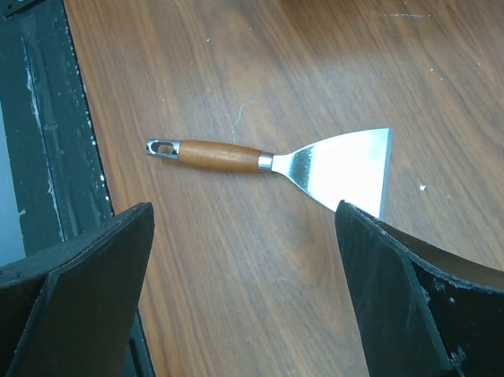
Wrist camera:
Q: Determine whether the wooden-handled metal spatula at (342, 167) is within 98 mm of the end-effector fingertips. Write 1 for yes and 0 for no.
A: 0
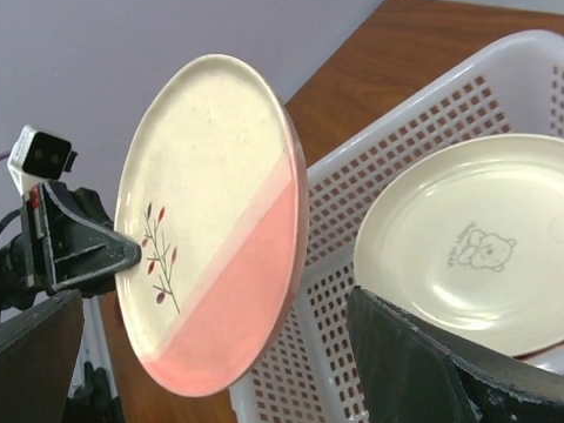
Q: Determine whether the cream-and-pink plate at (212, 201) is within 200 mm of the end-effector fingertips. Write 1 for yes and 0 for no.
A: 1
